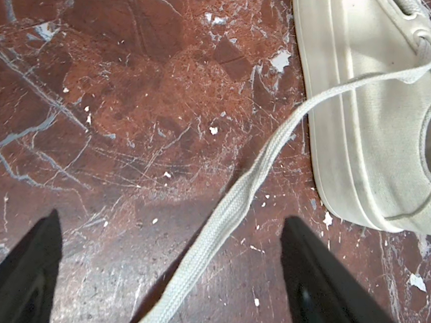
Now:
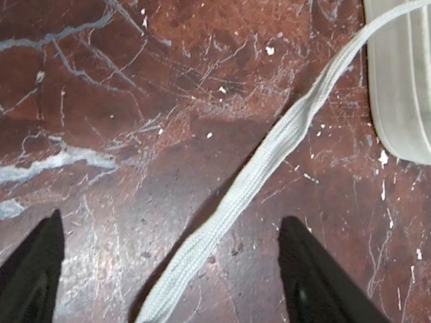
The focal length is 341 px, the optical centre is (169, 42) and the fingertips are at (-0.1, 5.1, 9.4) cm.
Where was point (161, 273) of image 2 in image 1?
out of view
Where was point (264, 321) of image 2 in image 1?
out of view
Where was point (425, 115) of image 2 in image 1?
[358, 185]
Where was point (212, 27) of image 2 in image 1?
[156, 114]
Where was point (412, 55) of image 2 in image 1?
[345, 128]
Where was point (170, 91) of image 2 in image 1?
[115, 183]
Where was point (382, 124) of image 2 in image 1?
[323, 189]
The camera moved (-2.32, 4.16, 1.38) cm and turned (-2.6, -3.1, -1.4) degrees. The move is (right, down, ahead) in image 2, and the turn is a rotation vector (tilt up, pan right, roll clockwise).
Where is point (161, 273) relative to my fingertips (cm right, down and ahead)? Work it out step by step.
In image 1: out of view, so can't triangulate
Estimated depth ~ 18.3 cm
Right of the camera ~ -0.5 cm
Down from the camera ~ 11.6 cm
From the fingertips = (right, down, depth) - fingertips = (-0.5, 11.6, 18.3) - (-0.1, 5.1, 9.4) = (-0.4, 6.5, 8.9) cm
If I closed now, would that point be between the fingertips? no
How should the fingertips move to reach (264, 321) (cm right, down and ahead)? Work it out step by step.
In image 1: out of view, so can't triangulate
Estimated depth ~ 20.6 cm
Right of the camera ~ 5.8 cm
Down from the camera ~ 15.8 cm
From the fingertips = (right, down, depth) - fingertips = (5.8, 15.8, 20.6) - (-0.1, 5.1, 9.4) = (5.9, 10.7, 11.2) cm
If I closed now, would that point be between the fingertips? no
